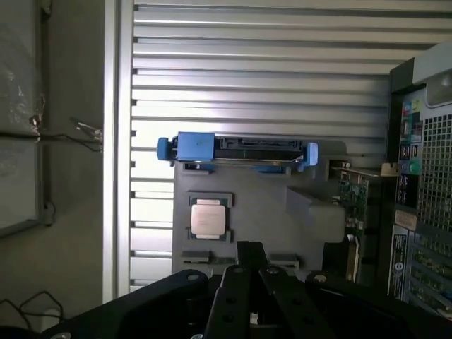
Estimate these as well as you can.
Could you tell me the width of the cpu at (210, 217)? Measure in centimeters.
I'd estimate 4.3 centimeters.
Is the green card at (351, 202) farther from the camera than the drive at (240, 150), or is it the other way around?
The green card is more distant.
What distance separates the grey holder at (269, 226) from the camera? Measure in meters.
Somewhere near 0.357 meters.
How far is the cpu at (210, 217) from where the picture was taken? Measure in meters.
I'd say 0.344 meters.
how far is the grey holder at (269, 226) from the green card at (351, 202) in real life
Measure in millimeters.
105 millimeters
